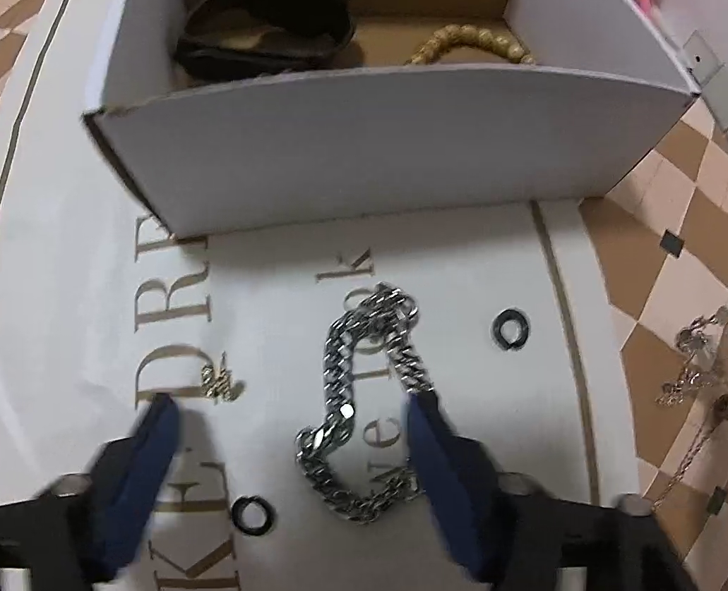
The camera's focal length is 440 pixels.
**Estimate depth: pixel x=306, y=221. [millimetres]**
146 millimetres

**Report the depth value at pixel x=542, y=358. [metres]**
0.141 metres

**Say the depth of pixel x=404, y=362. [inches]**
5.3 inches

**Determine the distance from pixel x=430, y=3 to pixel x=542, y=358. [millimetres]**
173 millimetres

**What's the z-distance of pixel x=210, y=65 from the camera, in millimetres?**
137 millimetres

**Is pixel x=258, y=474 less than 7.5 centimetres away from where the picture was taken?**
no

